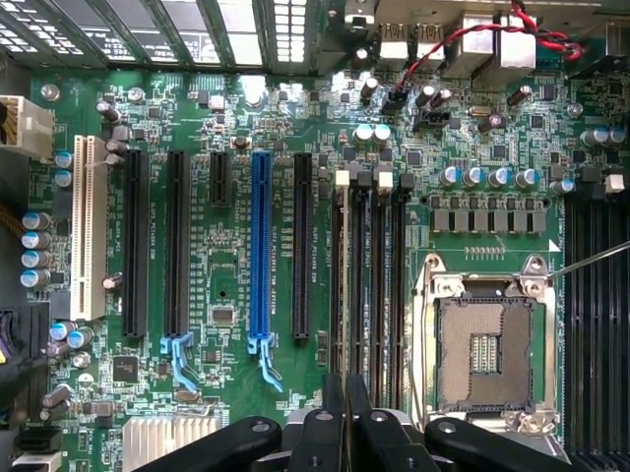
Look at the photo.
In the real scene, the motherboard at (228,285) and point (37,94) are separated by 0.135 metres, point to point.
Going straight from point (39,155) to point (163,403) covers 0.135 metres.
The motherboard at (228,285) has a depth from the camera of 0.196 metres.
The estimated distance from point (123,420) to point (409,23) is 0.241 metres.
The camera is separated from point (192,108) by 0.197 metres.
